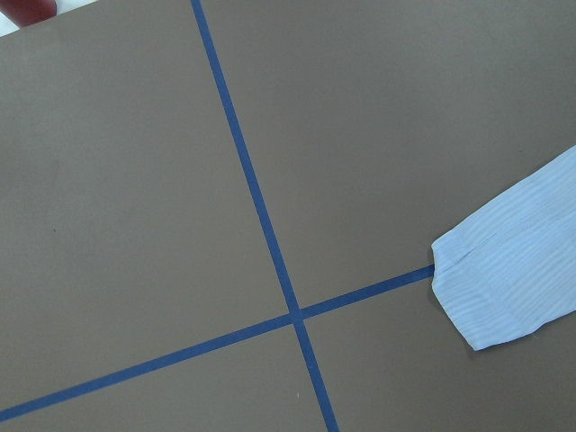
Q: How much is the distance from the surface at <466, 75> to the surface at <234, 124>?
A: 24.2 centimetres
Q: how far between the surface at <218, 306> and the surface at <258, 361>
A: 6.4 centimetres
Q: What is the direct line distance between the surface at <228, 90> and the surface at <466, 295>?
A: 31.4 centimetres
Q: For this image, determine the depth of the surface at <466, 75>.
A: 42.5 centimetres
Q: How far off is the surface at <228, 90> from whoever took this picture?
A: 44.4 centimetres
